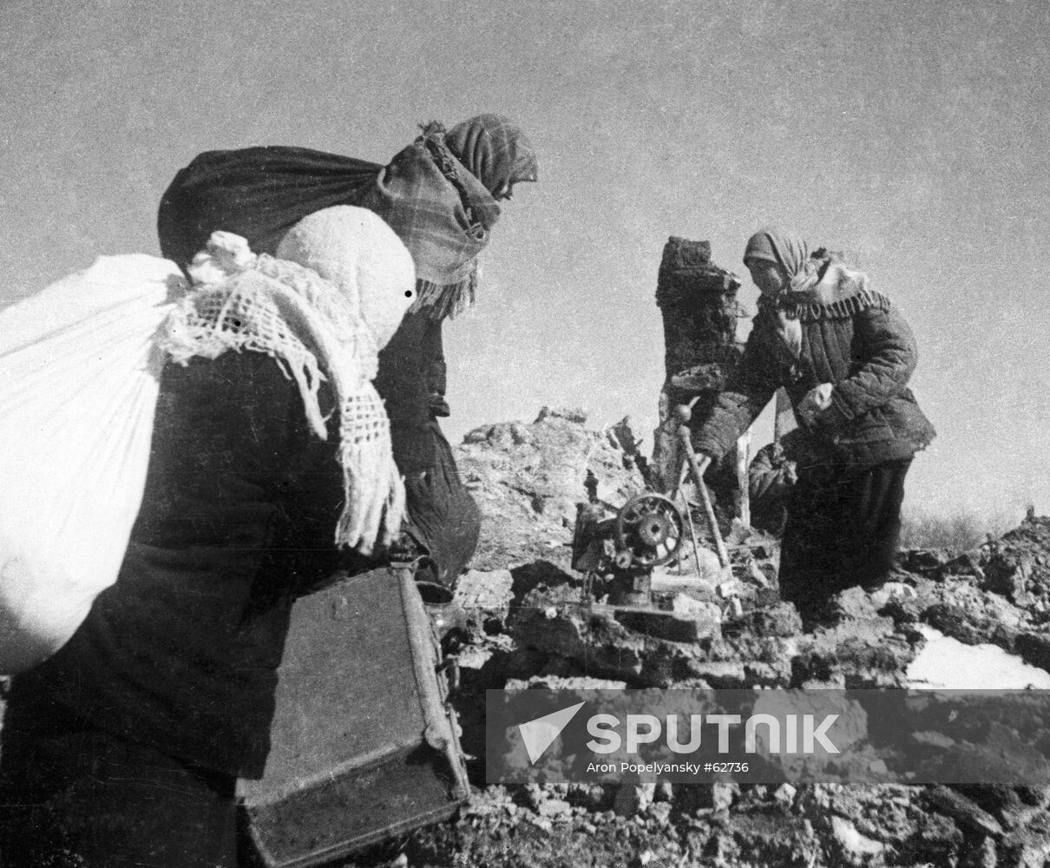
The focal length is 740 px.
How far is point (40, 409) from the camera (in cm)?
89.4
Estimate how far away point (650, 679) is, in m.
1.808
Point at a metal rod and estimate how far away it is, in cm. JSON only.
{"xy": [704, 495], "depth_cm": 235.5}
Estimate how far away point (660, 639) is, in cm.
186.1
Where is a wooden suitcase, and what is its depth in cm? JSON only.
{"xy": [356, 726], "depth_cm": 136.8}
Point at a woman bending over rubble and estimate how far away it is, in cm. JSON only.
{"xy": [438, 244], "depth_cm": 169.4}
